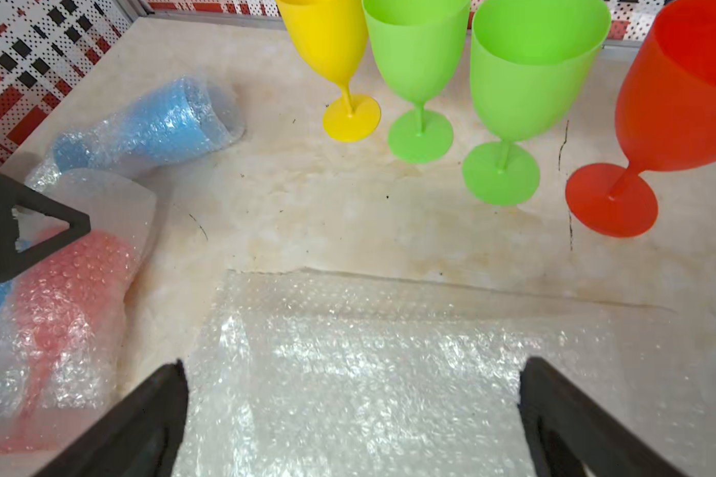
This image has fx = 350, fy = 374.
Q1. How far to go forward till I'm level with the bubble wrap @ (x=185, y=121)?
(1) 12.6 inches
(2) 23.3 inches
(3) 43.0 inches
(4) 6.9 inches
A1. 1

Q2. Is the fingertip distance to the bright green plastic stemmed goblet @ (x=541, y=23) shorter than 4.3 inches?
(1) No
(2) Yes
A2. 1

Q3. In which lateral direction, left or right, does the bubble wrap @ (x=185, y=121) sit relative to the gripper?
(1) right
(2) left
A3. 2

